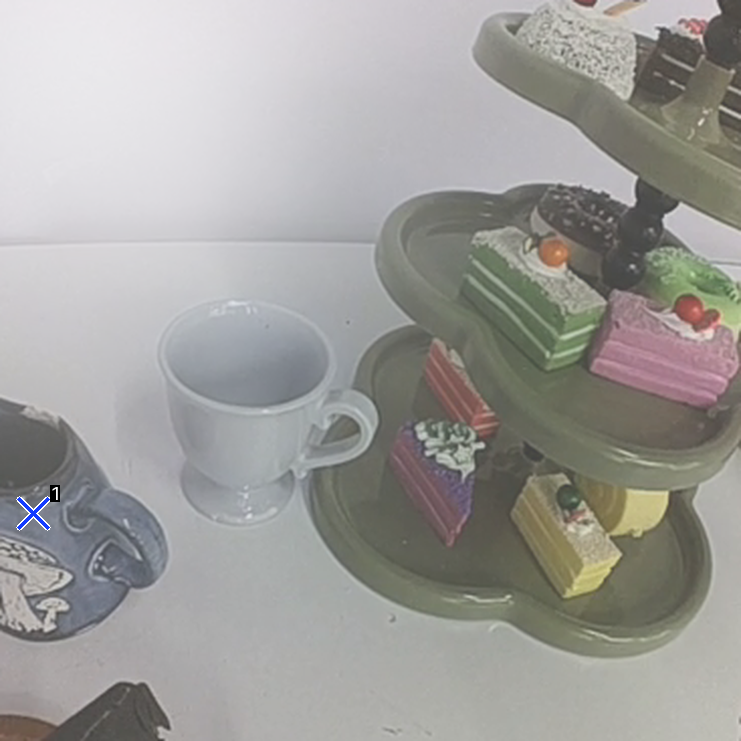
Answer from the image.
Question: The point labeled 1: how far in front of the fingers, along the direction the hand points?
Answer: Along the gripper's pointing direction, the point labeled 1 lies ahead of the fingertips by 13.1 cm.

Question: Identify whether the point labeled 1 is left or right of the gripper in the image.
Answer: To bring the tool in line with the point labeled 1, nudge it left.

